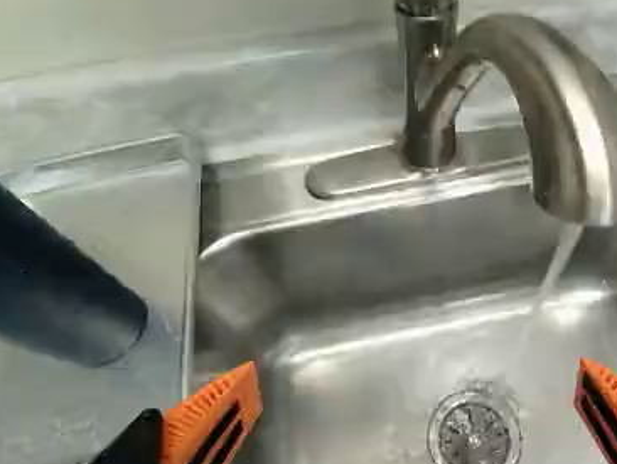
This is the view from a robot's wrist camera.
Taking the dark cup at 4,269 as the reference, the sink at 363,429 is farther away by twenty-one centimetres.
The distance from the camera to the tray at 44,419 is thirty-six centimetres.
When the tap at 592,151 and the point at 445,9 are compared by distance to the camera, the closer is the tap at 592,151.
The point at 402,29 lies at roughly thirty-two centimetres from the camera.
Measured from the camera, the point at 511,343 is forty-nine centimetres away.
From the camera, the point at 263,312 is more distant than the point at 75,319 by seventeen centimetres.
